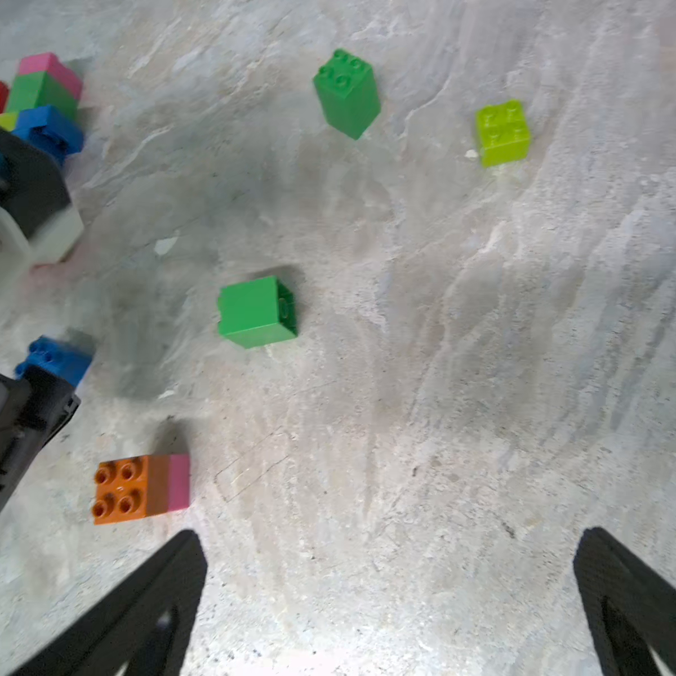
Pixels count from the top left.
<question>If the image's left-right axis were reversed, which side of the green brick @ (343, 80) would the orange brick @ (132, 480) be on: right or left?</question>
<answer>Right.</answer>
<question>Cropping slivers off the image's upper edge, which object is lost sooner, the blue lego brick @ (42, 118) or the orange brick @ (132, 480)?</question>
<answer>The blue lego brick.</answer>
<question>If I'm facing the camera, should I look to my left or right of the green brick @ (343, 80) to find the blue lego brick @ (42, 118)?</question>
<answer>Right.</answer>
